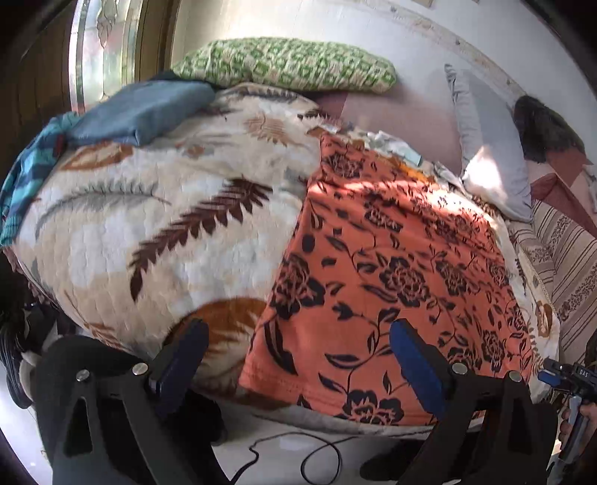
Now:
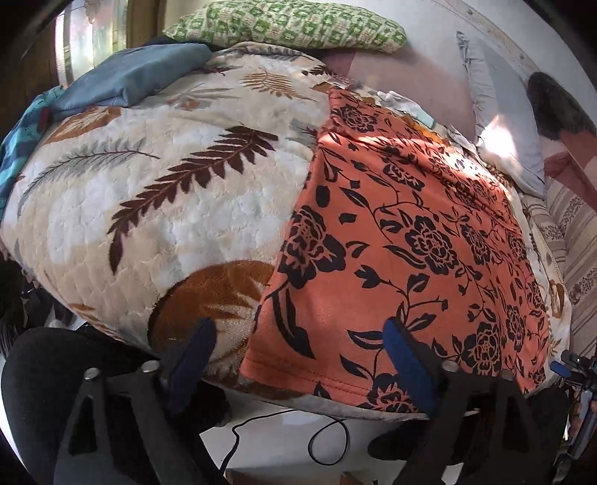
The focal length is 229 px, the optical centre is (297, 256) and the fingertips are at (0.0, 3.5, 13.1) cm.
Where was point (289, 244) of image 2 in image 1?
[278, 284]
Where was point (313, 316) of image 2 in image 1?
[297, 341]
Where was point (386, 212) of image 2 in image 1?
[364, 255]
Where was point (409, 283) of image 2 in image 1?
[380, 316]
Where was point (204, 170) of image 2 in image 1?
[210, 218]
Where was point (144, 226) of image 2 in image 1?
[161, 265]
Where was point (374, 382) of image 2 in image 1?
[348, 396]
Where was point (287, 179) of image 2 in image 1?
[279, 228]
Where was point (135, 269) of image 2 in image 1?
[153, 300]
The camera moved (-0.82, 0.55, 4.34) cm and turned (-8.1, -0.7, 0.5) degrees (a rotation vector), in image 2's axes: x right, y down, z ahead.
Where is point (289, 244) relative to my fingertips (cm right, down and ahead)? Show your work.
In image 1: (278, 284)
Lens distortion: small
Corrected for the turn = (278, 284) rotated by (8.1, 0.7, -0.5) degrees = (281, 252)
Parallax in x = 281 − 289 = -8 px, too small to triangulate
Depth ≈ 15.9 cm
Right of the camera = (x − centre x) × depth ÷ focal length = (289 − 297) × 15.9 ÷ 229 = -0.6 cm
Down from the camera = (y − centre y) × depth ÷ focal length = (244 − 256) × 15.9 ÷ 229 = -0.8 cm
From the fingertips = (right, down, depth) − fingertips = (-0.6, -0.8, 15.9) − (0.0, 3.5, 13.1) = (-0.6, -4.3, 2.8) cm
If I closed now, would that point be between the fingertips? no
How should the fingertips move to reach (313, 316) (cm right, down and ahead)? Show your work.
In image 1: (297, 341)
Lens distortion: small
Corrected for the turn = (297, 341) rotated by (8.1, 0.7, -0.5) degrees = (300, 306)
Parallax in x = 300 − 313 = -13 px
Pixels from centre = 300 − 297 = 3 px
Depth = (focal length × move right − pixels from centre × move ahead) ÷ parallax = (229 × (-0.82) − 3 × 4.34) ÷ (-13) = (-187.78 − 13.02) ÷ (-13) = -200.8 ÷ (-13) = 15.4 cm
Right of the camera = (x − centre x) × depth ÷ focal length = (313 − 297) × 15.4 ÷ 229 = 1.1 cm
Down from the camera = (y − centre y) × depth ÷ focal length = (316 − 256) × 15.4 ÷ 229 = 4.0 cm
From the fingertips = (right, down, depth) − fingertips = (1.1, 4.0, 15.4) − (0.0, 3.5, 13.1) = (1.1, 0.5, 2.3) cm
If I closed now, would that point be between the fingertips? no
